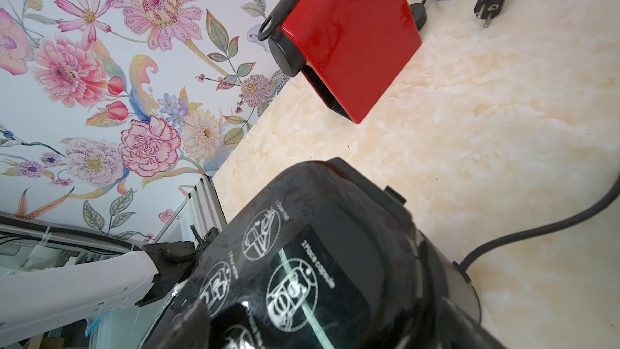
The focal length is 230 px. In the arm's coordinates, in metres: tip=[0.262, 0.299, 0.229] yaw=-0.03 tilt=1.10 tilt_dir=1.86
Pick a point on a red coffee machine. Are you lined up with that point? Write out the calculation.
Red coffee machine: pixel (349, 48)
Going straight down, the gripper lands at: (323, 316)
Gap right in the picture ≈ -0.017 m, after correcting for the viewing angle (in raw pixels, the point is right of the landing spot)
Gap up in the picture ≈ 0.346 m
Picture right, in the arm's axes = (cos(yaw), sin(yaw)) = (cos(-0.03), sin(-0.03)) = (1.000, -0.030)
Picture up, in the arm's axes = (-sin(yaw), cos(yaw)) = (0.030, 1.000)
Move = gap right · picture right + gap up · picture up = -0.017 · (1.000, -0.030) + 0.346 · (0.030, 1.000) = (-0.007, 0.347) m
New position = tip + move = (0.262, 0.299) + (-0.007, 0.347) = (0.255, 0.646) m
Length of the move = √((-0.007)² + 0.347²) = 0.347 m
Lined up (within 0.02 m)? 0.347 ≥ 0.02, so no
